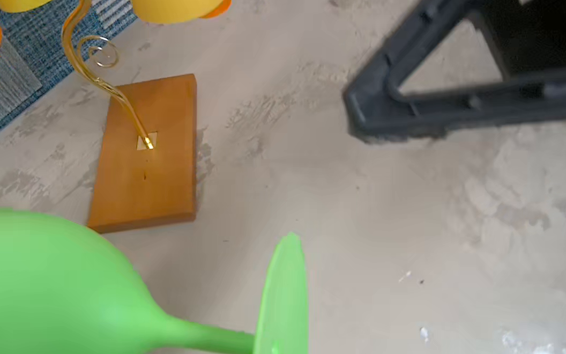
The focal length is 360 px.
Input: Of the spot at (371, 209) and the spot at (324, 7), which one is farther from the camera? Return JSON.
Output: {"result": "spot at (324, 7)"}
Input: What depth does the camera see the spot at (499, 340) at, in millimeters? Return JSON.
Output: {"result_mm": 325}
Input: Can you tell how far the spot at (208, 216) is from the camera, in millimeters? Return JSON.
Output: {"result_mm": 403}
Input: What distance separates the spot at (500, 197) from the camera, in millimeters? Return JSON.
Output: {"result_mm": 400}
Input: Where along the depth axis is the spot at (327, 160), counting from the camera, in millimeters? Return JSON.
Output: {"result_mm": 437}
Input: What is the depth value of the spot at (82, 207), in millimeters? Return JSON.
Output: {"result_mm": 420}
